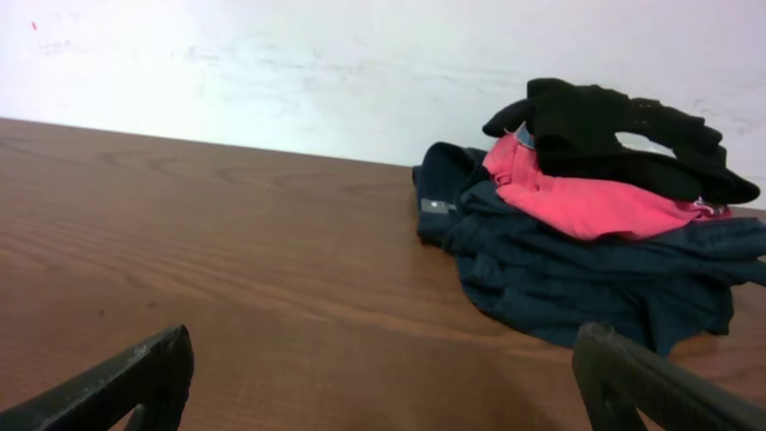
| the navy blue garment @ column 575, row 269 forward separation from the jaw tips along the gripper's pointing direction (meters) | 0.216 |
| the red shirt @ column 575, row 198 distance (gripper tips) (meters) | 0.299 |
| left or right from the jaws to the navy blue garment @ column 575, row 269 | right |
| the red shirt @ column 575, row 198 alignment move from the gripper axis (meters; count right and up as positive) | (0.169, -0.056) |
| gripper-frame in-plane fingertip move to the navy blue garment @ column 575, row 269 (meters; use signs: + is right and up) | (0.169, -0.114) |
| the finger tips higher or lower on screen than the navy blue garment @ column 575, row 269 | lower |
